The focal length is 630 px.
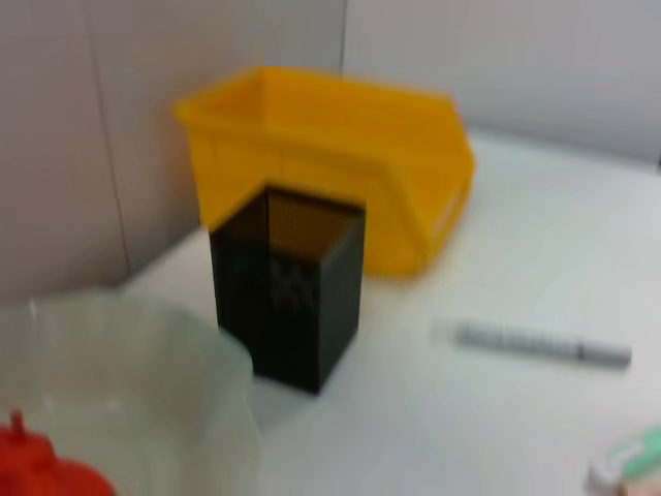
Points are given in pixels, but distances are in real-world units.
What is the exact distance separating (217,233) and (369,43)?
1.711 ft

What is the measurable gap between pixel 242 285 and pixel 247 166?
0.15 metres

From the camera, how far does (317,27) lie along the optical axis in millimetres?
734

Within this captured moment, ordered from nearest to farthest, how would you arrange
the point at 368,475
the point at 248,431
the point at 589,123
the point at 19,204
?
the point at 248,431
the point at 368,475
the point at 19,204
the point at 589,123

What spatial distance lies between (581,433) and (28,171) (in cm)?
38.8

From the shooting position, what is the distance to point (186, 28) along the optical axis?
0.52 metres

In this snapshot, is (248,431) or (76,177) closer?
(248,431)

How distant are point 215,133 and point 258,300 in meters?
0.17

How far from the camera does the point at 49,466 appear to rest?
0.27 metres

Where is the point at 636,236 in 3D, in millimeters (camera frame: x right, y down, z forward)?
(283, -13, 574)

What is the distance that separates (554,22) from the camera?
71.5 centimetres

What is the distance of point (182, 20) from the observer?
20.31 inches

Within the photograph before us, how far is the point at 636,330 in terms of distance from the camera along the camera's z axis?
462 millimetres

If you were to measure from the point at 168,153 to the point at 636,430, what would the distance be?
41.0cm

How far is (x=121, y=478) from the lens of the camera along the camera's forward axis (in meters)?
0.34

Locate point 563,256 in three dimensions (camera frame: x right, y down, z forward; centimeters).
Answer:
(20.5, 0.5, 54.1)

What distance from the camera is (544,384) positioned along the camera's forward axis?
41.3cm

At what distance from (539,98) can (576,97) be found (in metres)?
0.04

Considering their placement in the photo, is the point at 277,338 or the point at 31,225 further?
the point at 31,225

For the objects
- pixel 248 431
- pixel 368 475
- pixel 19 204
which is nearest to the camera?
pixel 248 431

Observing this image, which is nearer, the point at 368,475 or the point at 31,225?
the point at 368,475

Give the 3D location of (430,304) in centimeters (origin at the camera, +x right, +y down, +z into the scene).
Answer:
(8.2, 4.1, 48.1)

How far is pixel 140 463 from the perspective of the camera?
35.1cm
